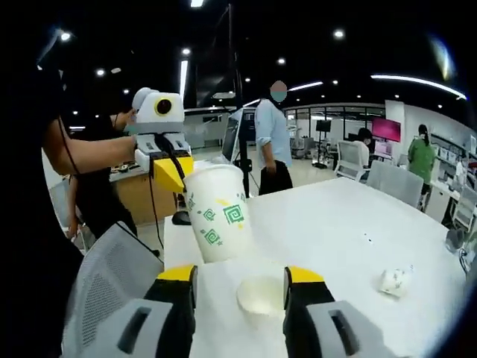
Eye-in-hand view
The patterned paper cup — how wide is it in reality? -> 54 millimetres.
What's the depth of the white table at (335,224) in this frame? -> 484 millimetres.
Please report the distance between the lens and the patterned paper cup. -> 132 millimetres.
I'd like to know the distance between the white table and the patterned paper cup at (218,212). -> 518 millimetres.
